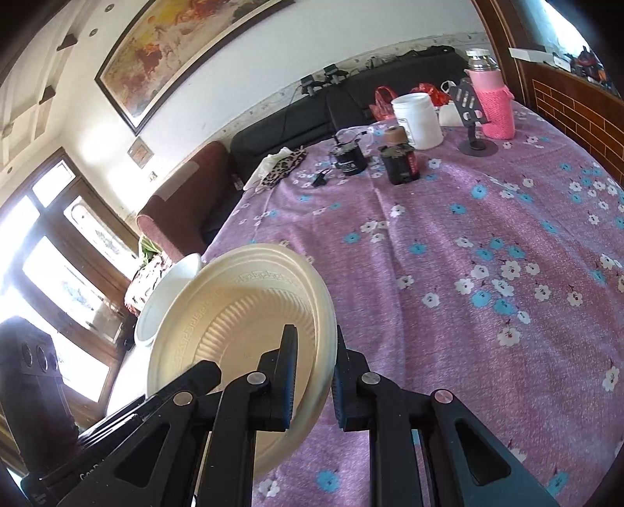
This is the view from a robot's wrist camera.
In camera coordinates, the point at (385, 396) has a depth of 0.066 metres.
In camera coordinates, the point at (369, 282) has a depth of 0.272 metres.
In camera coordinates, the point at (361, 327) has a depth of 0.239 metres.
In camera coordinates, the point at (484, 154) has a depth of 0.300 metres.
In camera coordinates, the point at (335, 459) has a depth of 0.159 metres.
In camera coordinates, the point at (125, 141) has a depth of 1.738 metres.
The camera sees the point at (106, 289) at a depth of 2.265 metres.
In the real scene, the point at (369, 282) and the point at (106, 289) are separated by 3.344 metres, point to point.
